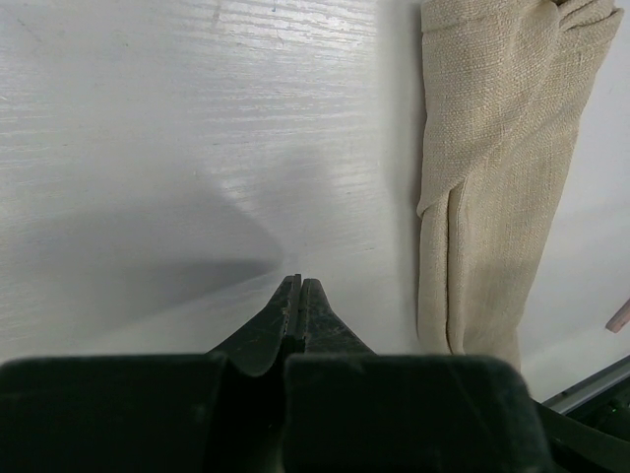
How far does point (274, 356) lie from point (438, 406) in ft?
0.16

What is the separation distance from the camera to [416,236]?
0.19 metres

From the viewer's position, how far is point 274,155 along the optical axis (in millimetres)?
140

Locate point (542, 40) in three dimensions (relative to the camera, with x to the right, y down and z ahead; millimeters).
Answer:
(91, -81, 153)

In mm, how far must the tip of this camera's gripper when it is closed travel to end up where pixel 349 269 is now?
37

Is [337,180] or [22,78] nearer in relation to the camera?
[22,78]

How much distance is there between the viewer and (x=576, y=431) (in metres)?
0.17

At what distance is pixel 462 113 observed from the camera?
15.2cm

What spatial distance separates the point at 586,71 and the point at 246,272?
0.595 ft

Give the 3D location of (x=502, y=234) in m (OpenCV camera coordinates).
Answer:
(0.100, -0.004, 0.207)

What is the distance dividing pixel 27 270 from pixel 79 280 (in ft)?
0.05

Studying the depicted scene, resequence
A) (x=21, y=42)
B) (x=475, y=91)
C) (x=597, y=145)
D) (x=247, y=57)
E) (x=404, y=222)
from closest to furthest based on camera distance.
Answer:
(x=21, y=42), (x=247, y=57), (x=475, y=91), (x=404, y=222), (x=597, y=145)

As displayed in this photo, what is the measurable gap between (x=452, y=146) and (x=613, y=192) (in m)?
0.19

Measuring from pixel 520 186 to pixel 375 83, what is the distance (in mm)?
103

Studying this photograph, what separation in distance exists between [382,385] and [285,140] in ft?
0.39

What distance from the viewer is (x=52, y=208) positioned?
11.3cm

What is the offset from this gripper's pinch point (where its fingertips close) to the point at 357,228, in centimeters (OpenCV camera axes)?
(2.4, -2.2, 2.3)

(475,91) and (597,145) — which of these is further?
(597,145)

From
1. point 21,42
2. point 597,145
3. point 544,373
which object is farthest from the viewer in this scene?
point 544,373

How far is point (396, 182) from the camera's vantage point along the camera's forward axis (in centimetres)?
17.2

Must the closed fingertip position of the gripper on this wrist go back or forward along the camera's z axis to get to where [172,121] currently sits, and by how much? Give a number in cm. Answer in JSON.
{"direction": "back", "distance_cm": 3.0}

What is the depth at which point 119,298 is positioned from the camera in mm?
134

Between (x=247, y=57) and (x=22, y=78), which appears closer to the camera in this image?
(x=22, y=78)

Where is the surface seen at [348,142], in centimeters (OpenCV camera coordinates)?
(1.2, -3.9, 15.2)

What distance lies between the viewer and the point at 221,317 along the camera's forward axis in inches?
6.21

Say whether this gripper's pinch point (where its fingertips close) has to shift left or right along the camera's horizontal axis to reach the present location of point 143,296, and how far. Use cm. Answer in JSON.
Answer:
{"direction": "left", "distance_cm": 5.7}

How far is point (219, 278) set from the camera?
14.9 cm
